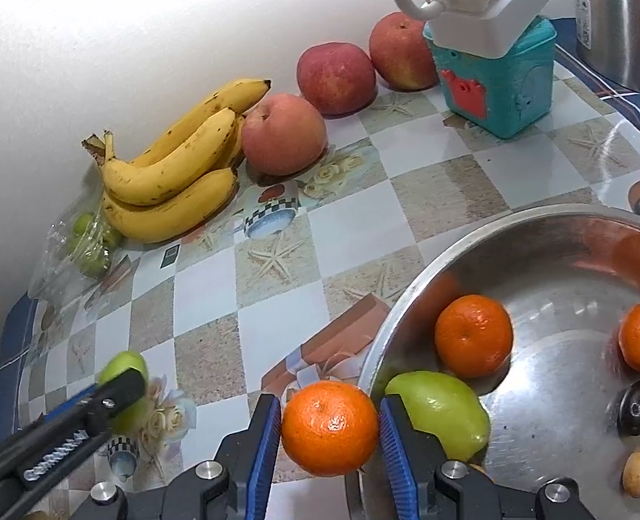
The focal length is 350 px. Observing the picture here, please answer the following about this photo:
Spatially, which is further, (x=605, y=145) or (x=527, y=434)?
(x=605, y=145)

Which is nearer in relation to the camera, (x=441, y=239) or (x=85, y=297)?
(x=441, y=239)

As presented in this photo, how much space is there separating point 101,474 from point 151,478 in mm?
81

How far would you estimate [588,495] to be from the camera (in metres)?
0.11

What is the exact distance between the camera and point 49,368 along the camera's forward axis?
0.35 metres

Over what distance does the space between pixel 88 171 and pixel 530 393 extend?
0.55 meters

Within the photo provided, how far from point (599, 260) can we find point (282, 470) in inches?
8.81

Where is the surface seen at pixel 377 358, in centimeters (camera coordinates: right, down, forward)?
(2.7, 4.6, 16.1)

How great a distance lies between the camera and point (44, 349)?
1.243 ft

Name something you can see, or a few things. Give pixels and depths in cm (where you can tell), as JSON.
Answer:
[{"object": "shiny kettle", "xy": [627, 6]}, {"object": "teal box", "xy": [500, 78], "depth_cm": 18.7}]

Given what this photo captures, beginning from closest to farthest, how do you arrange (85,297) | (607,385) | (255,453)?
(255,453)
(607,385)
(85,297)

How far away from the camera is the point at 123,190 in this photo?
310 millimetres

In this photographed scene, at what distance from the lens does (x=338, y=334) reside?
0.21 meters

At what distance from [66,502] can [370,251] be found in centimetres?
40.5

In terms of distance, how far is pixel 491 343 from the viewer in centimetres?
14.3

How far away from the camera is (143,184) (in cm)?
30.2

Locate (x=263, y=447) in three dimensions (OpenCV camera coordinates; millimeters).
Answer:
(-16, 50, 84)

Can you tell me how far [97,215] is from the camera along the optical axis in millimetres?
380
